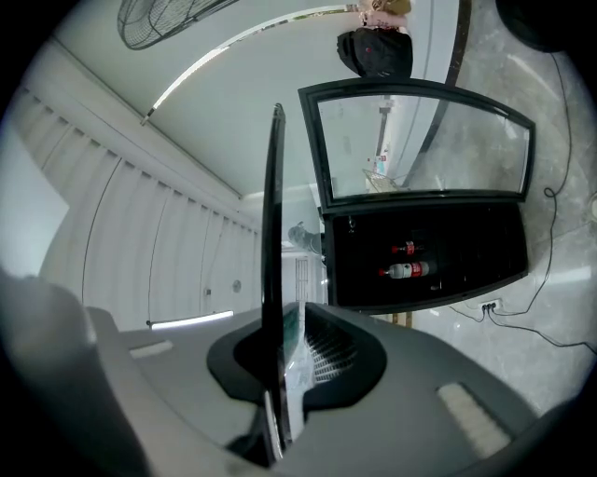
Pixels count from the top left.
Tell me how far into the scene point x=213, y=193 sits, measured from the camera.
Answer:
about 1.77 m
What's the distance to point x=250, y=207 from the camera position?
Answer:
about 2.24 m
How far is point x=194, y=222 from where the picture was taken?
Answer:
about 1.72 m
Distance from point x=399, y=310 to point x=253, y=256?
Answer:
about 3.03 m
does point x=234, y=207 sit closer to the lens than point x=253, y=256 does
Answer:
yes
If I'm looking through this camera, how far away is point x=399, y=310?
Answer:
about 0.37 m
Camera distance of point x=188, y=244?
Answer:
about 1.61 m
